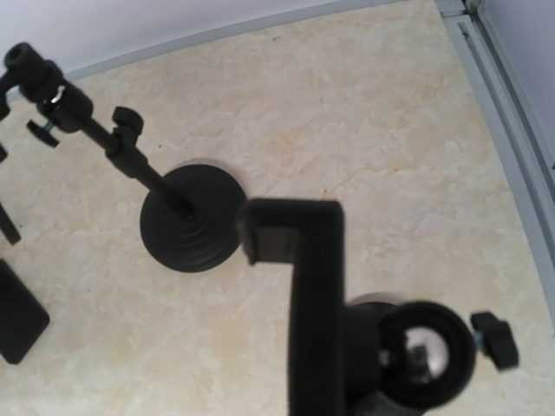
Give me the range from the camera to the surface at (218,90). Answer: 49.6 centimeters
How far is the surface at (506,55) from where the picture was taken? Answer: 48.7 centimeters
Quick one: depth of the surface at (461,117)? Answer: 43.3 centimeters
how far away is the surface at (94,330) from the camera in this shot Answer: 42.1 centimeters
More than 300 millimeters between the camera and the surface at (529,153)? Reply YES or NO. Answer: YES
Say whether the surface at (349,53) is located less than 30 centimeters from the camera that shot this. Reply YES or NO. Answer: NO
